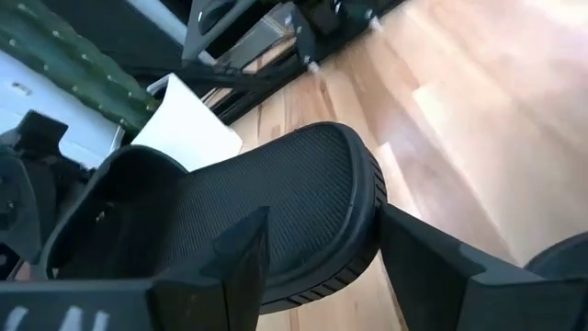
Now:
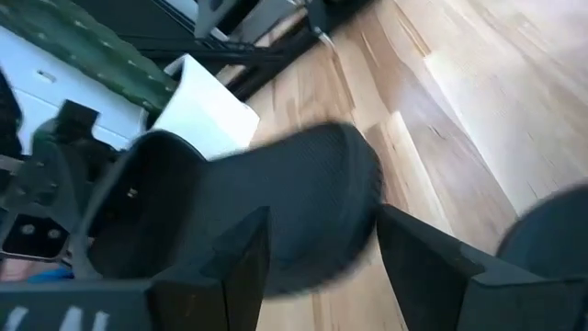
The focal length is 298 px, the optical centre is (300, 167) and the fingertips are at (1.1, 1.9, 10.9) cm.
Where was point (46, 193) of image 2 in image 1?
[2, 214]
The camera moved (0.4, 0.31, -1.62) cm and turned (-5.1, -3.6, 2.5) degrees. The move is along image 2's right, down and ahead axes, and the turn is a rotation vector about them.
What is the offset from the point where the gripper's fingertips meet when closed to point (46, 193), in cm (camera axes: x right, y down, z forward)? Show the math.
In image 1: (2, 214)
Lens distortion: too large to triangulate
Estimated depth: about 17.9 cm
Right of the camera: about -15.5 cm
Down from the camera: about 1.6 cm
From the fingertips = (right, down, depth) - fingertips = (-15.5, 1.6, 17.9) - (1.1, 1.9, 10.9) = (-16.6, -0.3, 7.0) cm
Between the fingers? no
